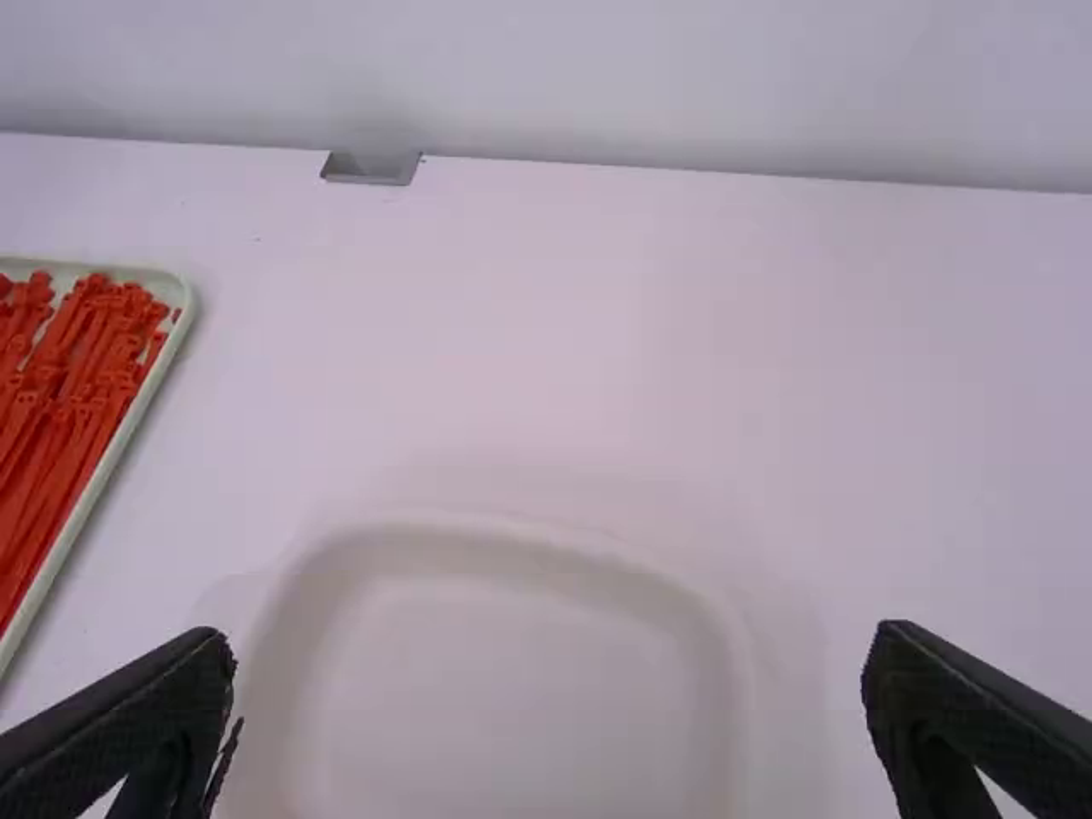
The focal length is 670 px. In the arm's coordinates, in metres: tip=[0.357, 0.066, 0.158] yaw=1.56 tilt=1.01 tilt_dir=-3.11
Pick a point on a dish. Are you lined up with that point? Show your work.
Dish: pixel (511, 538)
Spot straight below the gripper: (588, 765)
Offset right in the image ≈ -0.028 m
Offset up in the image ≈ 0.081 m
Image right, in the arm's axes = (cos(yaw), sin(yaw)) = (cos(1.56), sin(1.56)) = (0.011, 1.000)
Image up, in the arm's axes = (-sin(yaw), cos(yaw)) = (-1.000, 0.011)
Move = offset right * image right + offset up * image up = -0.028 * (0.011, 1.000) + 0.081 * (-1.000, 0.011) = (-0.081, -0.027) m
Target = tip + move = (0.357, 0.066) + (-0.081, -0.027) = (0.276, 0.039) m
Length of the move = sqrt((-0.081)^2 + (-0.027)^2) = 0.085 m
Lined up (within 0.02 m)? 0.085 >= 0.02, so no
